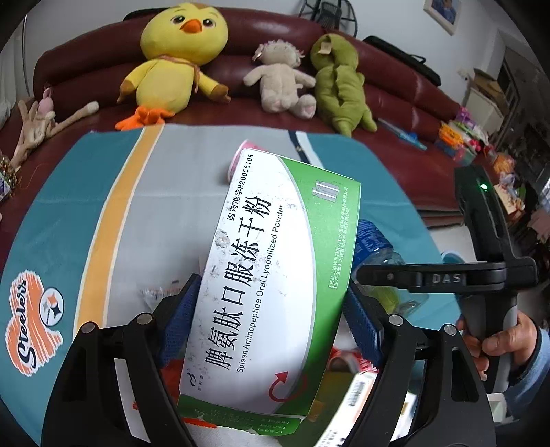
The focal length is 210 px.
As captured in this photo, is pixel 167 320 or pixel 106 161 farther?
pixel 106 161

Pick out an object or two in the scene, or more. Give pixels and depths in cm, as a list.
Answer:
- dark red leather sofa (396, 85): 90.0 cm
- tabletop (165, 206): 28.7 cm
- green stuffed toy (339, 83): 67.2 cm
- beige teddy (281, 79): 68.6 cm
- yellow duck toy (171, 57): 48.4 cm

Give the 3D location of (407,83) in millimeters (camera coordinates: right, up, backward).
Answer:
(881, 893, -903)

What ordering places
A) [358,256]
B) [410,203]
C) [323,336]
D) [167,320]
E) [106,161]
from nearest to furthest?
[167,320] < [323,336] < [358,256] < [106,161] < [410,203]

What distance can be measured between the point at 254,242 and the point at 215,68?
90.9 centimetres

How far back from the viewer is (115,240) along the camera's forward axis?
23.7 cm

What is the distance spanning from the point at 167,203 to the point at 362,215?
0.326m

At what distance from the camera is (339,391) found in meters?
0.130

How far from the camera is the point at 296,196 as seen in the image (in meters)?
0.107

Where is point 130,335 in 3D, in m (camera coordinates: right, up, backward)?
(-0.051, -0.041, -0.057)

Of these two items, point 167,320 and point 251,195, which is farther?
point 251,195

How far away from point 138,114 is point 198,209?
1.463ft

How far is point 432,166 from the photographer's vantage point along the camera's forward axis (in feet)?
2.578

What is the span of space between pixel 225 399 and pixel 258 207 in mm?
102

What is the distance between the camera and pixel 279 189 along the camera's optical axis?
107mm

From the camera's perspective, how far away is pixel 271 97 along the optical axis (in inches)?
24.27

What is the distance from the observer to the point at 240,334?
89 mm

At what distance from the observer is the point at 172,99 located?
1.784ft
